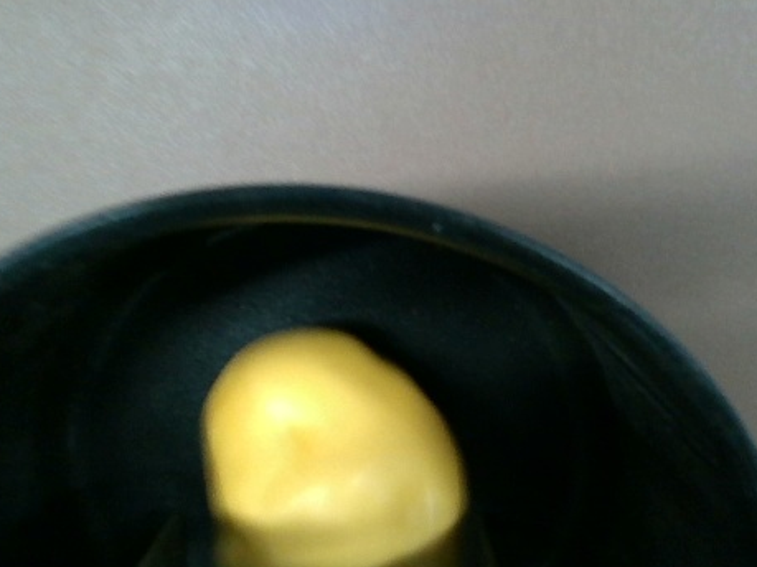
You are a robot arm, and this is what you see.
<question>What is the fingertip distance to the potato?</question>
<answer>3.7 centimeters away.</answer>
